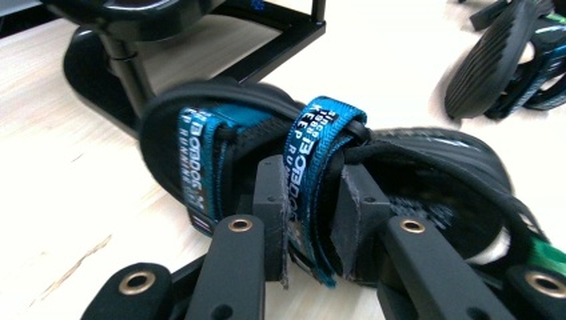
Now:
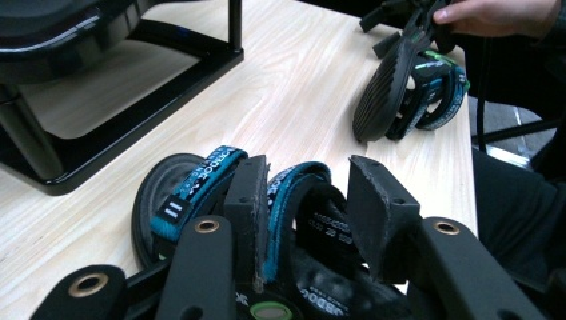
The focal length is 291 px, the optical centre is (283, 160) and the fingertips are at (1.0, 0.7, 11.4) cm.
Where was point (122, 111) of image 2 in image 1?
[211, 78]
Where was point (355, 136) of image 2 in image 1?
[447, 113]
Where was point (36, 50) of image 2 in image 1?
[153, 9]
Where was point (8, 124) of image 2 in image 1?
[125, 80]
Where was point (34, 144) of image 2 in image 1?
[141, 101]
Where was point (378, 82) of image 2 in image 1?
[483, 50]
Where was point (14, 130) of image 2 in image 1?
[129, 85]
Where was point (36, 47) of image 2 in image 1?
[153, 6]
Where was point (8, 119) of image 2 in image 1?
[126, 75]
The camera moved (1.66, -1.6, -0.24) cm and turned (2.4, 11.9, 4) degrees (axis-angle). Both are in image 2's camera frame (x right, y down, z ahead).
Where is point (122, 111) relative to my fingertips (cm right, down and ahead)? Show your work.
Same point in image 1: (211, 78)
Lens distortion: small
Corrected for the turn = (211, 78) rotated by (-2.4, -11.9, -4) degrees = (138, 93)
Shift in y = 93 - 111 = -18 px
Pixels from centre = 93 - 160 = -67 px
Depth = (focal length × move down - pixels from centre × move ahead) / shift = (291 × (-1.6) - (-67) × (-0.24)) / (-18) = (-465.6 - 16.08) / (-18) = -481.68 / (-18) = 26.8 cm
Right of the camera ≈ -15.0 cm
Down from the camera ≈ -4.6 cm
Offset = (right, down, depth) - fingertips = (-15.0, -4.6, 26.8) - (1.0, 0.7, 11.4) = (-16.0, -5.3, 15.4) cm
If I closed now, would that point be between the fingertips? no
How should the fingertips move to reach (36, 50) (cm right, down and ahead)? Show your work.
Same point in image 1: (153, 9)
Lens distortion: small
Corrected for the turn = (153, 9) rotated by (-2.4, -11.9, -4) degrees = (64, 18)
Shift in y = 18 - 50 = -32 px
Pixels from centre = 18 - 160 = -142 px
Depth = (focal length × move down - pixels from centre × move ahead) / shift = (291 × (-1.6) - (-142) × (-0.24)) / (-32) = (-465.6 - 34.08) / (-32) = -499.68 / (-32) = 15.6 cm
Right of the camera ≈ -13.4 cm
Down from the camera ≈ -6.0 cm
Offset = (right, down, depth) - fingertips = (-13.4, -6.0, 15.6) - (1.0, 0.7, 11.4) = (-14.4, -6.7, 4.2) cm
If I closed now, would that point be between the fingertips? no
